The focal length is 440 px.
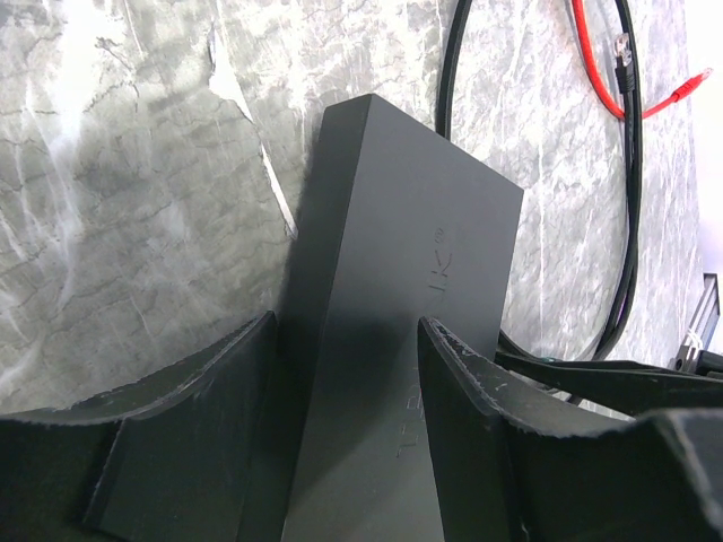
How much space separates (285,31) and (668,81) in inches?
19.22

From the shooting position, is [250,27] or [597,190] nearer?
[250,27]

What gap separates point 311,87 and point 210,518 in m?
0.14

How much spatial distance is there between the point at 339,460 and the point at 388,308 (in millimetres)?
52

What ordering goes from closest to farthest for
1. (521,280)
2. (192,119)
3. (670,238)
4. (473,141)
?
(192,119) → (473,141) → (521,280) → (670,238)

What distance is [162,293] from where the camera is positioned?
5.11 inches

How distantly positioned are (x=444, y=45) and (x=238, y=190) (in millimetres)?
134

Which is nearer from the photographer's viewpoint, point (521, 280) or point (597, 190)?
point (521, 280)

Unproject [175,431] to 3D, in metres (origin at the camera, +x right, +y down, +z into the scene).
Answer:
(-0.032, 0.028, 0.077)

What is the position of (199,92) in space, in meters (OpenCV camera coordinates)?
(-0.049, -0.056, 0.135)

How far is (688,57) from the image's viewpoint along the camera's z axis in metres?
0.52

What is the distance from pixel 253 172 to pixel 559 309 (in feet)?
0.81

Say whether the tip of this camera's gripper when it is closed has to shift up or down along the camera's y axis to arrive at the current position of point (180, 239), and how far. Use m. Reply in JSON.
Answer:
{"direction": "up", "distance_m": 0.028}

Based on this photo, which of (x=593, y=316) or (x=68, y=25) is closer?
(x=68, y=25)

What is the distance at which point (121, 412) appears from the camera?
0.231ft

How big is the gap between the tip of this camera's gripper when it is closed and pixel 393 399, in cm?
3.2

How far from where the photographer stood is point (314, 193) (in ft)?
0.50

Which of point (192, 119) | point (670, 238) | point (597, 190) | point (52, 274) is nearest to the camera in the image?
point (52, 274)

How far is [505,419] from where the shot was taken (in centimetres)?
6.6

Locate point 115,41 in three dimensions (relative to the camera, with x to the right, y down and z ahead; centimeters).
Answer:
(-6.6, -6.3, 11.9)

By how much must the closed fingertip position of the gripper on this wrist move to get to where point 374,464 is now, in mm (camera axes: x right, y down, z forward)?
(11, 48, 2)

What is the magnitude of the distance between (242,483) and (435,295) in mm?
91

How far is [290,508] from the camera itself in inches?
5.13

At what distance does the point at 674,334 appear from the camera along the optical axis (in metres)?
0.53

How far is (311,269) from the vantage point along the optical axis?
144 millimetres

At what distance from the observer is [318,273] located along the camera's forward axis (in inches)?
5.55

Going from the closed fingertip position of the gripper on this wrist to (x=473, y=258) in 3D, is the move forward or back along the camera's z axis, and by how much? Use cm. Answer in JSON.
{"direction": "forward", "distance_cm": 3.0}
